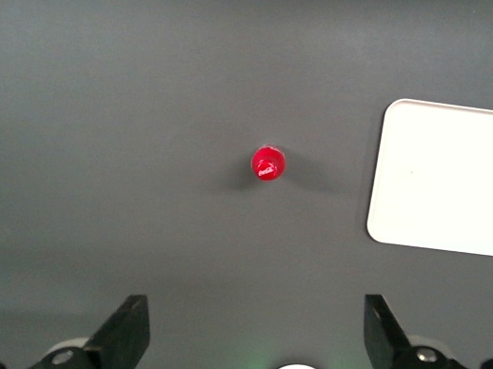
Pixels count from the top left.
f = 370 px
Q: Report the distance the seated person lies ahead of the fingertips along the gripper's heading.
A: I don't see the seated person anywhere in the frame.
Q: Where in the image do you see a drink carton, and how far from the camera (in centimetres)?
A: I can't see the drink carton here.
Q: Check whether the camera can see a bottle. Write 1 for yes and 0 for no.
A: 1
